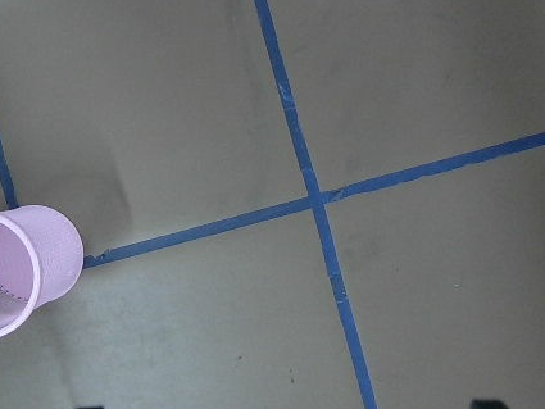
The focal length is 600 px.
From the camera, how far is the surface at (x=128, y=242)?
0.492 m.

If I'm looking through this camera, how far away is the surface at (x=454, y=266)?
0.486 m.

The surface at (x=335, y=253) is less than 0.26 m from camera, true?
Nope.

Compute the depth of the surface at (x=96, y=195) in camera coordinates.
0.490 m.

camera to the surface at (x=4, y=231) distance pls
0.487 m.

